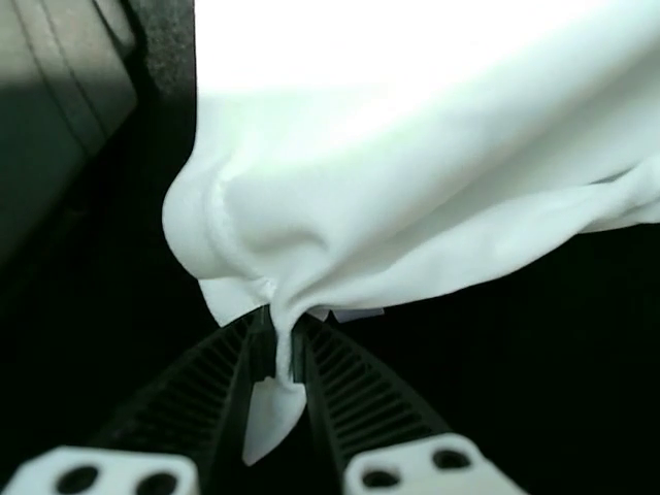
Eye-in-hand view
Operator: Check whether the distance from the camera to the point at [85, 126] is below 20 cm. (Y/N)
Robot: Y
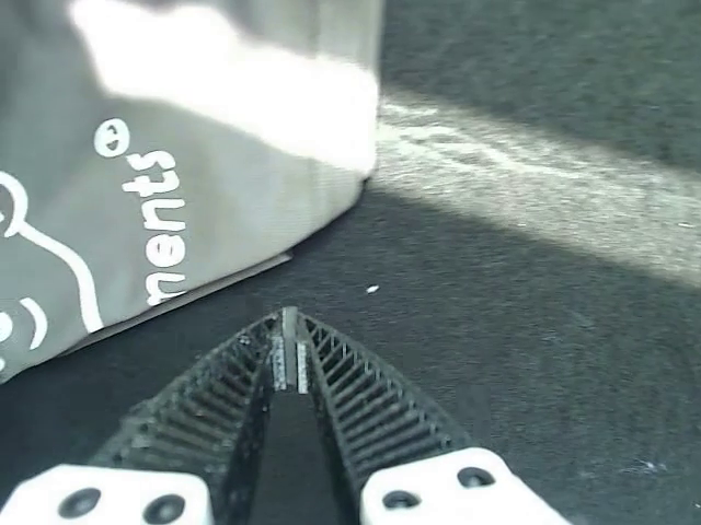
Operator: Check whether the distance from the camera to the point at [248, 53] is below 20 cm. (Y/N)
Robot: Y
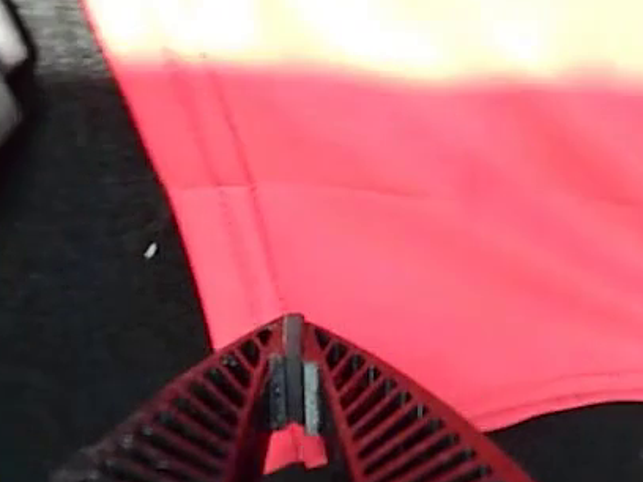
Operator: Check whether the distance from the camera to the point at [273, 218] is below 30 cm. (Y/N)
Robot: Y
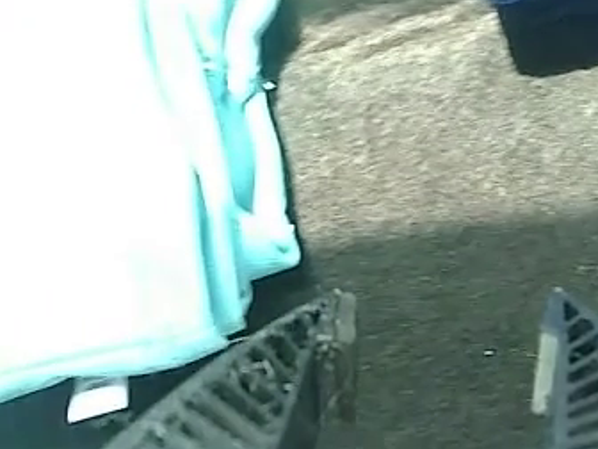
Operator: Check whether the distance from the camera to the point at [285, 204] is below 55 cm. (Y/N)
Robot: Y
